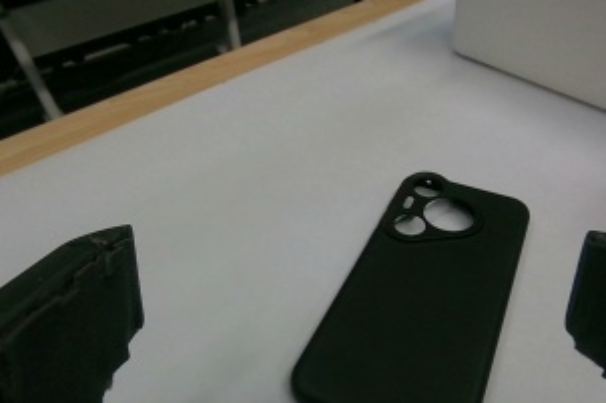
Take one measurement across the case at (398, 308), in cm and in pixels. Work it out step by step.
True size ≈ 7.5 cm
Edge pixels: (339, 289), (496, 339)
Size in the image = √((496 − 339)² + (339 − 289)²) = 165 px
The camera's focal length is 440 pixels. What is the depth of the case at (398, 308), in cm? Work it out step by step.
Distance from the camera = focal length × true size ÷ size in the image = 440 × 7.5 ÷ 165 = 20.0 cm
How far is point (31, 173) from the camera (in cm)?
31.6
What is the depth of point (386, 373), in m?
0.18
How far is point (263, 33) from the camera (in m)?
2.03
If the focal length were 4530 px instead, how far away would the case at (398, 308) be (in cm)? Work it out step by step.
Distance from the camera = focal length × true size ÷ size in the image = 4530 × 7.5 ÷ 165 = 205.9 cm
